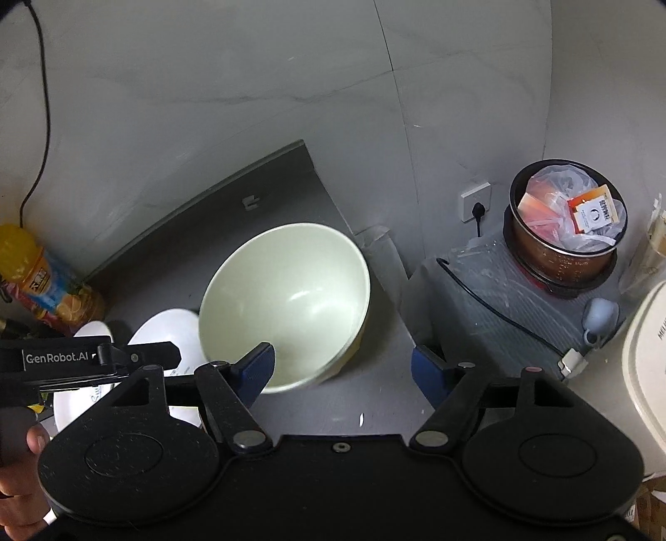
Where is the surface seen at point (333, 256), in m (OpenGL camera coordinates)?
(-0.006, 0.014, -0.265)

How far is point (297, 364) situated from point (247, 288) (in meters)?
0.09

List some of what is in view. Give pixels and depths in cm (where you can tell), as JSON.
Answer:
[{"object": "pale green bowl", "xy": [287, 303], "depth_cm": 30.3}, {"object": "brown pot", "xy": [555, 261], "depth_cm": 40.3}, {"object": "orange juice bottle", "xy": [37, 279]}, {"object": "white plates", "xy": [166, 333], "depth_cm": 32.3}, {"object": "wall socket", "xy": [475, 204], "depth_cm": 65.5}, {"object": "small blue cup", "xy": [600, 316], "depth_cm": 37.0}]

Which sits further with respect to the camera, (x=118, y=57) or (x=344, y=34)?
(x=344, y=34)

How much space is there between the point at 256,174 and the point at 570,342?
57.2 cm

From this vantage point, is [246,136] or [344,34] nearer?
[344,34]

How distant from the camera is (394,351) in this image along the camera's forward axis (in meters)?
0.26

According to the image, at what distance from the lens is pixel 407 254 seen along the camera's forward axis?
710mm

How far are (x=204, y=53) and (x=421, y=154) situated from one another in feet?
1.29

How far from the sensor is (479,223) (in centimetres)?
69.6

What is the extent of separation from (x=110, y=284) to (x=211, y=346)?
37.4 cm

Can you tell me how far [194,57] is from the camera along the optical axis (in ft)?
0.90

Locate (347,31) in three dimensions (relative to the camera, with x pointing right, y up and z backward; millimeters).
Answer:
(9, 316, -314)

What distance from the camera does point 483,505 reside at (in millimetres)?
36

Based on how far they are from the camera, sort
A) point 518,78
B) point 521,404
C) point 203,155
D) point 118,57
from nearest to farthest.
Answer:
point 521,404, point 118,57, point 203,155, point 518,78

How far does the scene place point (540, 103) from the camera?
49.3 cm

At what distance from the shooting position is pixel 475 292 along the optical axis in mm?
517

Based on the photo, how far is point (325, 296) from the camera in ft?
0.97
